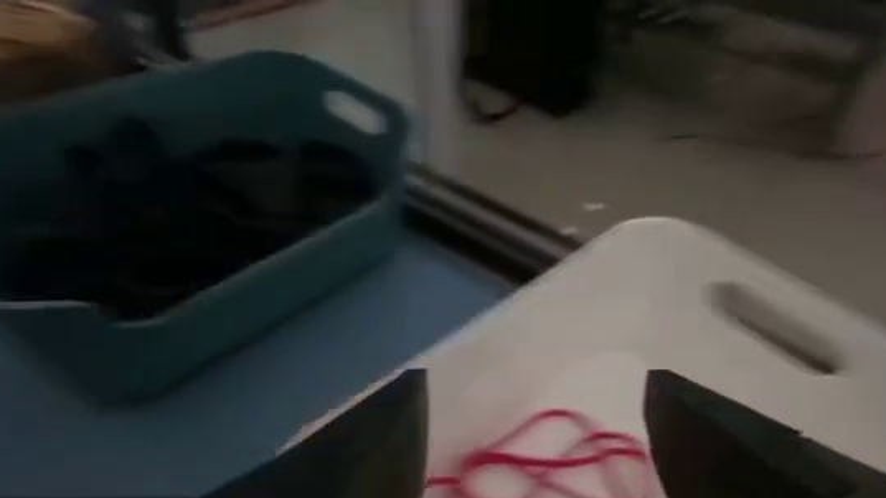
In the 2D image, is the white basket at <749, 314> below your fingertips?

no

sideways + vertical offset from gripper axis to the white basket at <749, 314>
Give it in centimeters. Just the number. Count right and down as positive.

(10, 3)

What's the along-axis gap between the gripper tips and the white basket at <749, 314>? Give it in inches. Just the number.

4

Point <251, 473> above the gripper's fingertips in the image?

no

